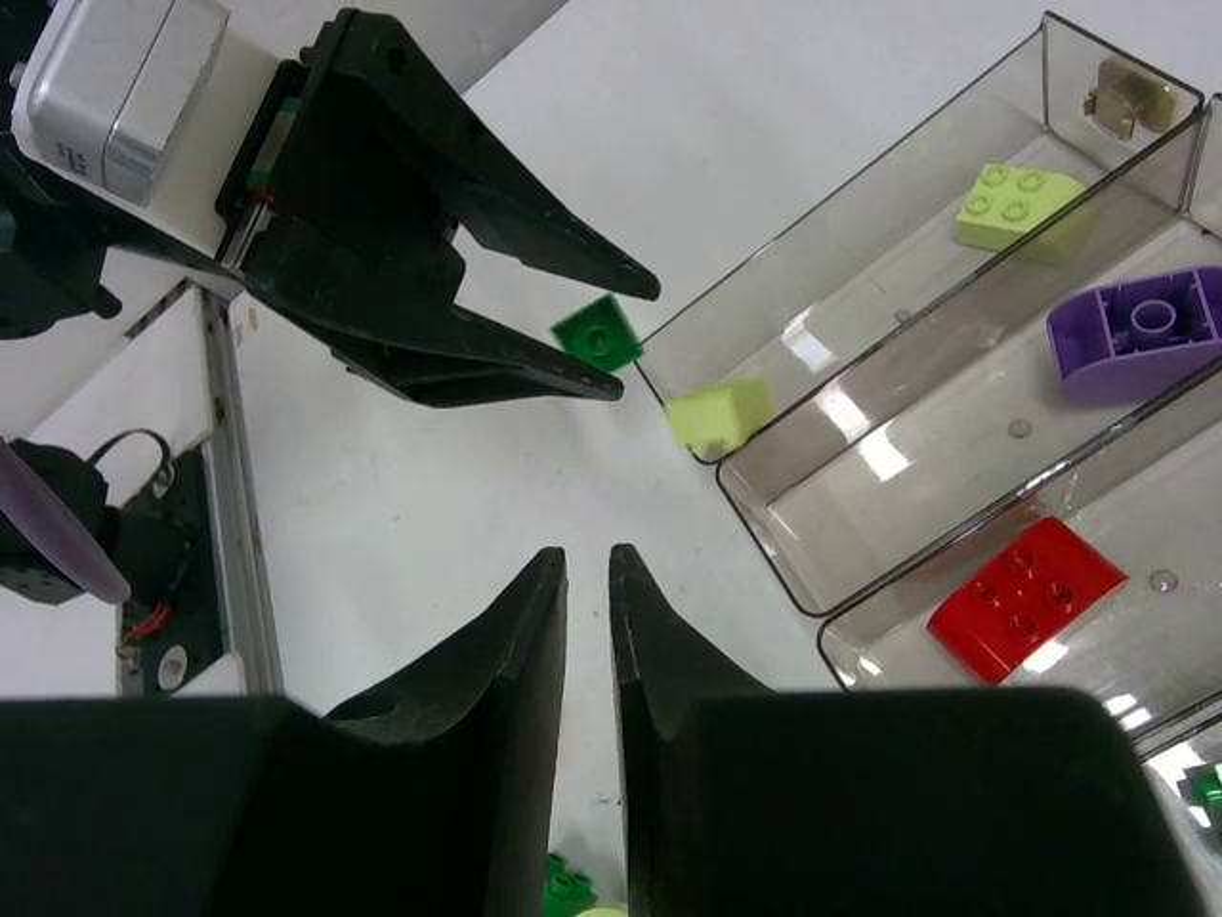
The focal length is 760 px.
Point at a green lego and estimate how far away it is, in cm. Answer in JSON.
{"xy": [600, 335], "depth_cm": 26.6}
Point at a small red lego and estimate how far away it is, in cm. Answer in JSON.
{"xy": [1051, 574], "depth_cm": 25.7}
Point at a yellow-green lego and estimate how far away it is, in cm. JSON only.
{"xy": [718, 415], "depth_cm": 29.5}
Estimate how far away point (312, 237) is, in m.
0.202
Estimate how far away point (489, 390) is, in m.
0.279
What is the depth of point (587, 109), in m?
0.536
